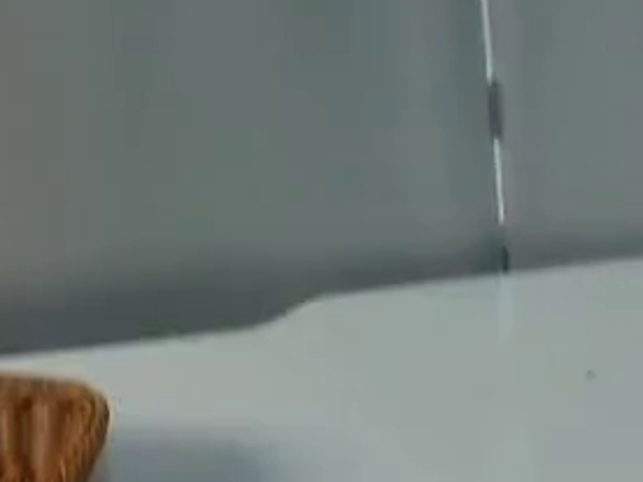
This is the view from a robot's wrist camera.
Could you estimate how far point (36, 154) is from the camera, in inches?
37 inches
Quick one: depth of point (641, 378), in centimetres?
84 centimetres
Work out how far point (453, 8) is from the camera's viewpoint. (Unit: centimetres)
86 centimetres
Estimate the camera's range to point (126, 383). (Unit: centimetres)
90 centimetres
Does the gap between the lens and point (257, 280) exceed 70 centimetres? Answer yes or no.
yes
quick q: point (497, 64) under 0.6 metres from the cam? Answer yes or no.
no
